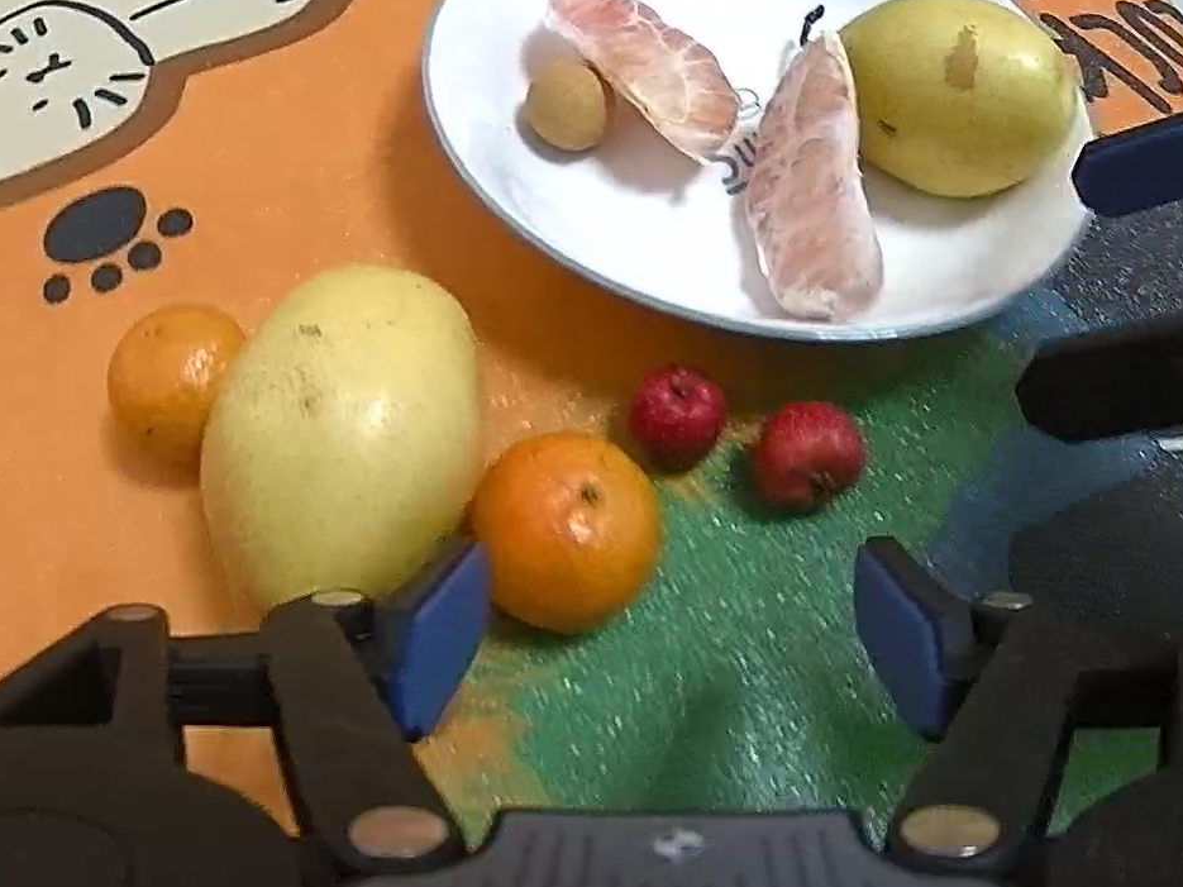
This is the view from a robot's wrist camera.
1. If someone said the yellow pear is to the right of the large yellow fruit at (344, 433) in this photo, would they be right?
yes
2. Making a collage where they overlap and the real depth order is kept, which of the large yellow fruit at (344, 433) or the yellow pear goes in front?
the large yellow fruit
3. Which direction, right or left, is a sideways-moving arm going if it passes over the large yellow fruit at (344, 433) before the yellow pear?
right
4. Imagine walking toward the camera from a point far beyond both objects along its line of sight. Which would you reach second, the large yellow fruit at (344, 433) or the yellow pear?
the large yellow fruit
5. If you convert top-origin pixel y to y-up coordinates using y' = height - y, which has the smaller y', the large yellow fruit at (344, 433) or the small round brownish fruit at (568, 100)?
the large yellow fruit
